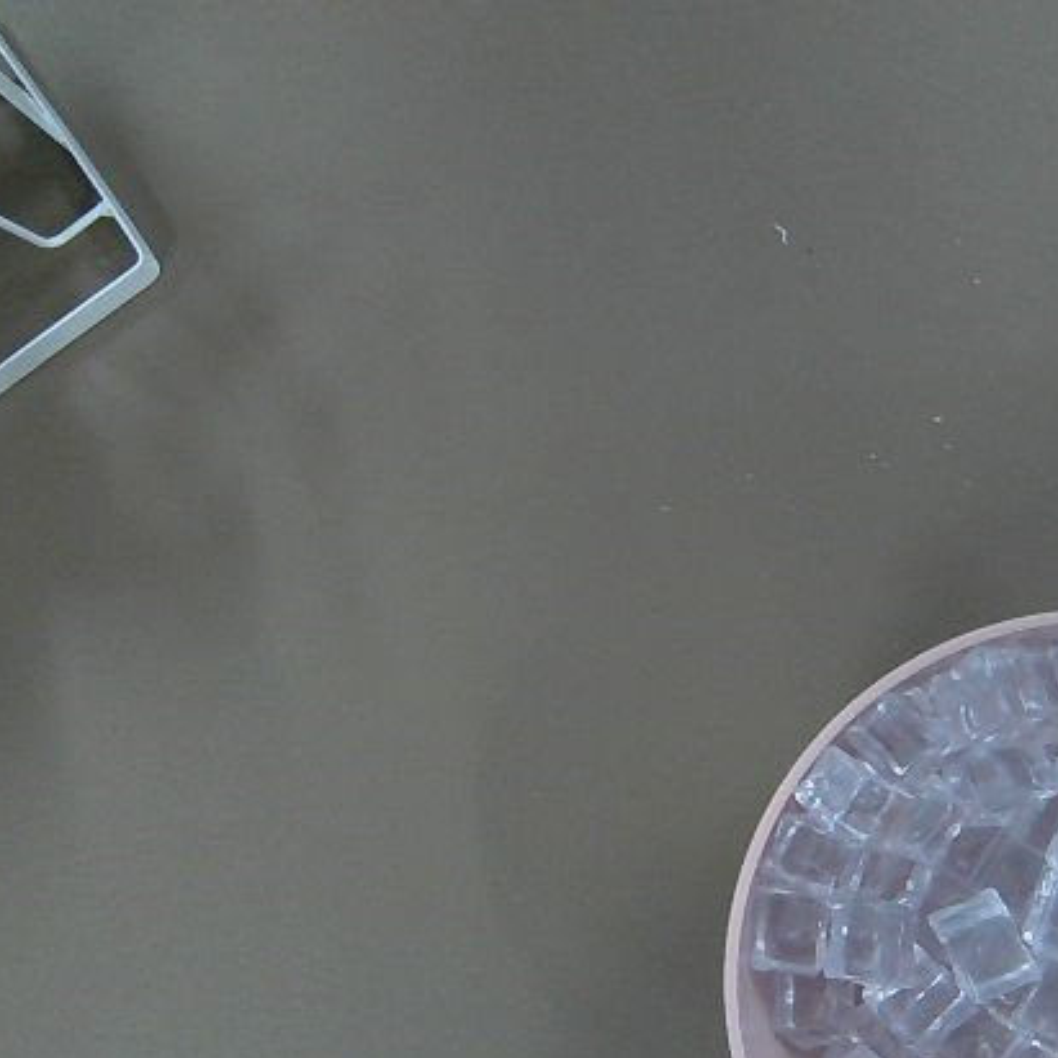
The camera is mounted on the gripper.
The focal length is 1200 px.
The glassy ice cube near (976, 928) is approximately 21mm in width.
